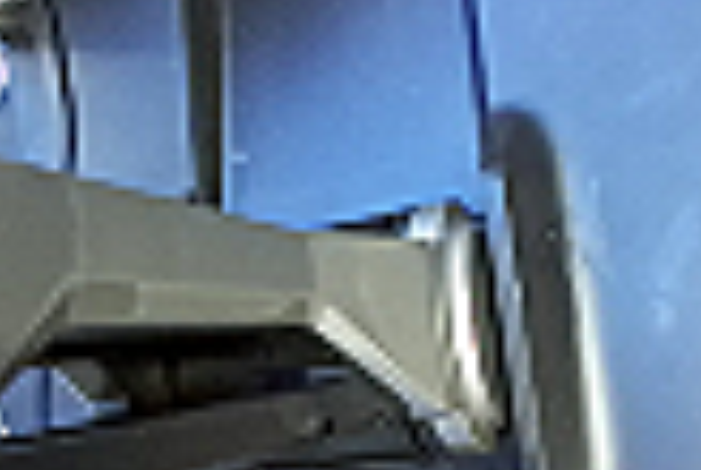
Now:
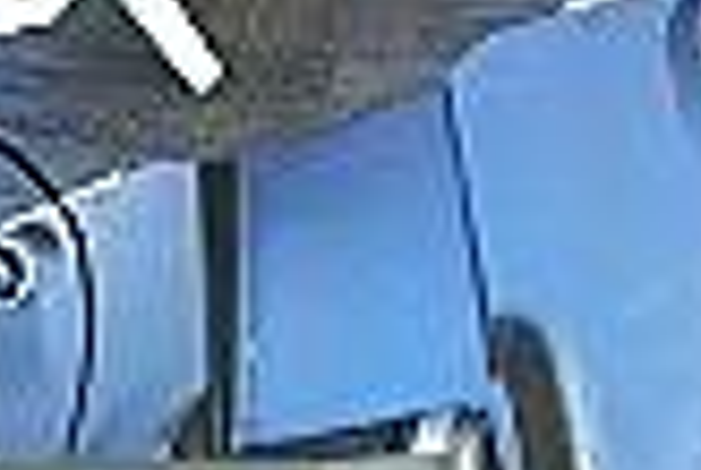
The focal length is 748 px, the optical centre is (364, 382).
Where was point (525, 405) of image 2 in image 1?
[517, 193]
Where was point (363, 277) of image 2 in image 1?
[356, 74]
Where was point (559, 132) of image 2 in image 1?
out of view
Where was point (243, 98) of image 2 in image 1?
out of view
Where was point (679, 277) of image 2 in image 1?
[689, 65]
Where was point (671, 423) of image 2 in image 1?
[667, 219]
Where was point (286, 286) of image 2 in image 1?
[274, 84]
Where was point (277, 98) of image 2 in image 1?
out of view
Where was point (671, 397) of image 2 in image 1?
[669, 193]
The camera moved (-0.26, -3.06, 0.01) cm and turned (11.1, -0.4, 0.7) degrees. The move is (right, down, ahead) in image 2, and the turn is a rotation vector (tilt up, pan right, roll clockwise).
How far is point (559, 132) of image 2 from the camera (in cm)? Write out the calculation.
Match in image 1: out of view, so can't triangulate
Estimated depth ~ 43.5 cm
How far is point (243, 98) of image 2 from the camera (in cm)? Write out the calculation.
Match in image 1: out of view, so can't triangulate
Estimated depth ~ 83.4 cm
